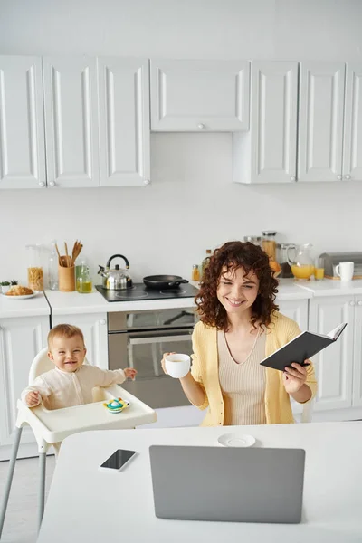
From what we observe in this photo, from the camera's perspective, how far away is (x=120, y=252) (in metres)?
4.22

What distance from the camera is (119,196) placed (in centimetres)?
418

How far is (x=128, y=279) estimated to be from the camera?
4.02 metres

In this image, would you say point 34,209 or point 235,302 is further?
point 34,209

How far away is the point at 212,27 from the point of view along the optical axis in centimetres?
415

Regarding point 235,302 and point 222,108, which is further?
point 222,108

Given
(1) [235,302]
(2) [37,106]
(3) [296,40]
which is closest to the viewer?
(1) [235,302]

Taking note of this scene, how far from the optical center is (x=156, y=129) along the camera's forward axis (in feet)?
12.5

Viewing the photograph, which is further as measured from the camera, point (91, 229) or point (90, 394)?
point (91, 229)

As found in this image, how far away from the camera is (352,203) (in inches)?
181

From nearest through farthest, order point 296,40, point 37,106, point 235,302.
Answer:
1. point 235,302
2. point 37,106
3. point 296,40

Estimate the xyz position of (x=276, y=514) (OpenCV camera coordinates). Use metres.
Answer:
(0.22, 0.57, 1.55)

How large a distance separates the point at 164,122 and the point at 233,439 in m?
2.29

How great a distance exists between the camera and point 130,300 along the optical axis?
12.2 ft

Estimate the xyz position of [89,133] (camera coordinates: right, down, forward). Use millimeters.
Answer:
(-515, -774, 3734)

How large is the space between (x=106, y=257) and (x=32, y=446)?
4.02 ft

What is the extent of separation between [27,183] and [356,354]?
222 centimetres

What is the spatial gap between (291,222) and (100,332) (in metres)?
1.61

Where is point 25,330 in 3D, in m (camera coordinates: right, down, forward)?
(-0.84, 0.32, 3.59)

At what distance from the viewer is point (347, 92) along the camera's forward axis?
408 centimetres

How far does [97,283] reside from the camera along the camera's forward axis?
4219 millimetres

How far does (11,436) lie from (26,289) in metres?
0.83

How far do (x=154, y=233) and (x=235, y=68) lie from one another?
1.13 m
